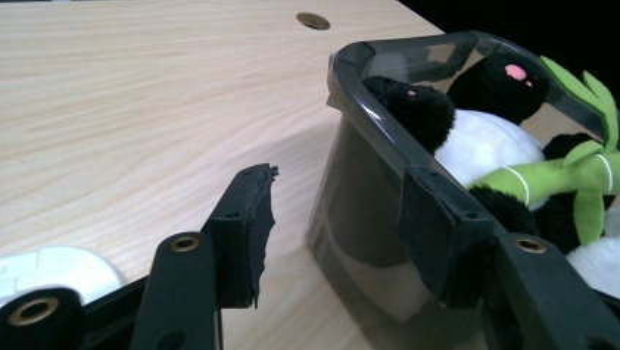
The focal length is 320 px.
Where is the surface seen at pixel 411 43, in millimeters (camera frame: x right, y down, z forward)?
(58, -75, 181)

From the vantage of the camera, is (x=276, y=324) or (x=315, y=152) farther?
(x=315, y=152)

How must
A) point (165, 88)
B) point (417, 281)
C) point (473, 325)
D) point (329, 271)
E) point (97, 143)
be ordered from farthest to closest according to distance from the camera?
point (165, 88), point (97, 143), point (329, 271), point (417, 281), point (473, 325)

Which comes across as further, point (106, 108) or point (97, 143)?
point (106, 108)

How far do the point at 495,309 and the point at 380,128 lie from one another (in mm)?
64

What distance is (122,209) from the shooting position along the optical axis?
0.203 metres

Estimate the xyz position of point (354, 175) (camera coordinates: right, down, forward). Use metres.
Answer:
(0.022, 0.000, 0.159)

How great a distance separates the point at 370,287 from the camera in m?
0.175

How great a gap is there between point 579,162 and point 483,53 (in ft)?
0.330

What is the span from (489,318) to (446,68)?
0.588 feet

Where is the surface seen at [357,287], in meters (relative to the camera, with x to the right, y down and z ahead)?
(0.027, 0.065, 0.185)

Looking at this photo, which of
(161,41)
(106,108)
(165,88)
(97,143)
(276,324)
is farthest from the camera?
(161,41)

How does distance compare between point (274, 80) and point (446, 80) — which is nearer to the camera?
point (446, 80)

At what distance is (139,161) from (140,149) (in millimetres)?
12

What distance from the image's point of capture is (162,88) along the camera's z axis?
0.283 meters

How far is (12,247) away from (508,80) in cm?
29.3

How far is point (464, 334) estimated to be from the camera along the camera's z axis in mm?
117

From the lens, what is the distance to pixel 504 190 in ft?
0.408

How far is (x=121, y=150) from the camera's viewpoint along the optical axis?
231 millimetres

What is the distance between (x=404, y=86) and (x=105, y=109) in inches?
8.98

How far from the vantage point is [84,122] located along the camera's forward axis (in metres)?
0.238

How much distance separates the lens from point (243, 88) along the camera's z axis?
314mm

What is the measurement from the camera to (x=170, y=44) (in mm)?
328
